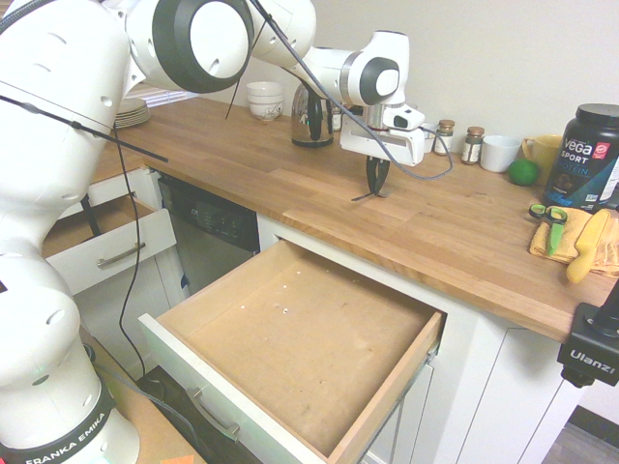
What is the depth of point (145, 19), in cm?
36.4
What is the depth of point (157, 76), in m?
0.403
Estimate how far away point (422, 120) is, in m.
0.775
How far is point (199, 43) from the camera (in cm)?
35.2
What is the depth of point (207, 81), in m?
0.378
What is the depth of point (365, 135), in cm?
84.9
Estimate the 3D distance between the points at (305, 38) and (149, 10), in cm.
21.8
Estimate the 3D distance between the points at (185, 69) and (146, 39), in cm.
5.2
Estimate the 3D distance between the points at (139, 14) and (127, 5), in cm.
3.0
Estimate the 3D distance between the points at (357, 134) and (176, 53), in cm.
56.1
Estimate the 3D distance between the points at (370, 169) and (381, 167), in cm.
2.9
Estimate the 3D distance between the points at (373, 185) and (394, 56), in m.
0.286
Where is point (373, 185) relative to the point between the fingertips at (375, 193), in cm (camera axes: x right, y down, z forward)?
-0.8, -1.9, -2.0
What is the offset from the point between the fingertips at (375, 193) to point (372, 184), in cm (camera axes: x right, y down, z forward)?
-1.0, -2.1, -1.9
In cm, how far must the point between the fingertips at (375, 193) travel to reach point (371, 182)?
3.5
